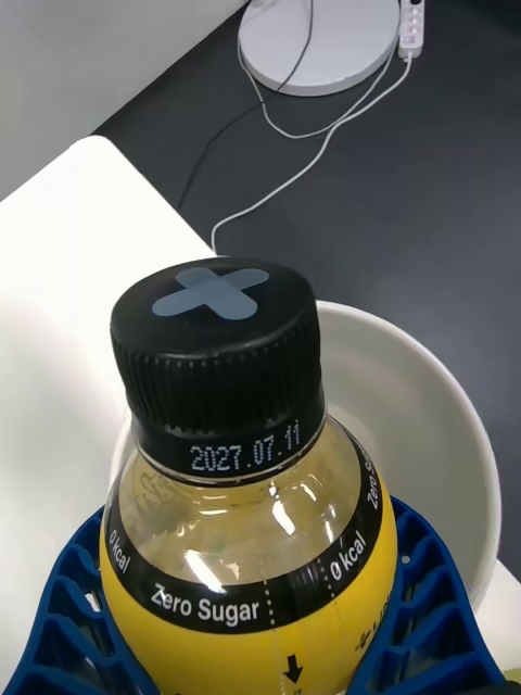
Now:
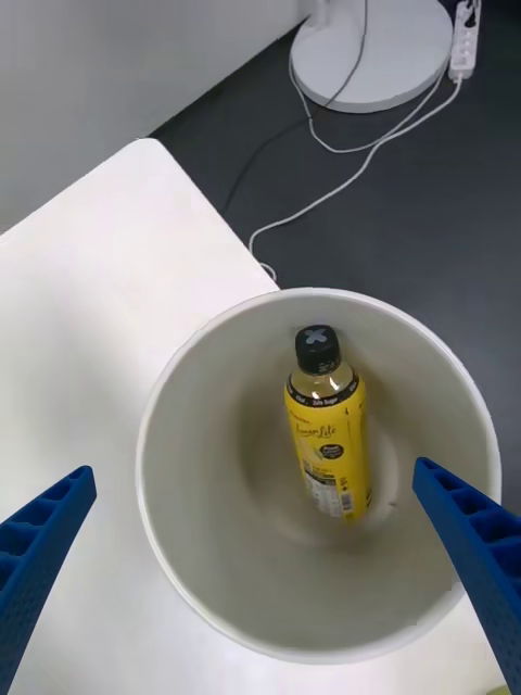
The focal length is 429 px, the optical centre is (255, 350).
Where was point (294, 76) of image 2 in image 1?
[243, 60]
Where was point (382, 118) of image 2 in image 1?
[336, 101]
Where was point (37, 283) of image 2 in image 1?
out of view
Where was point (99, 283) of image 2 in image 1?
[52, 296]
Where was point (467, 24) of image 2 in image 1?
[413, 1]
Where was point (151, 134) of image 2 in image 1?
[97, 130]
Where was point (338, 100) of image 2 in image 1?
[290, 84]
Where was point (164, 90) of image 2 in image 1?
[108, 80]
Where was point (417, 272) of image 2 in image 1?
[381, 255]
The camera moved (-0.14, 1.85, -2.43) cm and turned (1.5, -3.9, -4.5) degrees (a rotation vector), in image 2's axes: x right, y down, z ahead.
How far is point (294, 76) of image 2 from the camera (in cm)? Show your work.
In image 1: (243, 60)
Lens distortion: small
Corrected for the turn = (243, 60) rotated by (-1.5, 3.9, 4.5) degrees = (294, 77)
Disparity in y = 77 - 76 = 1 px, too small to triangulate
Depth by eye: about 161.4 cm
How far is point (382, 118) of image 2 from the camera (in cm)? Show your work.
In image 1: (336, 101)
Lens distortion: small
Corrected for the turn = (336, 101) rotated by (-1.5, 3.9, 4.5) degrees = (384, 120)
Disparity in x = 384 - 382 = 2 px, too small to triangulate
Depth by eye: about 147.1 cm
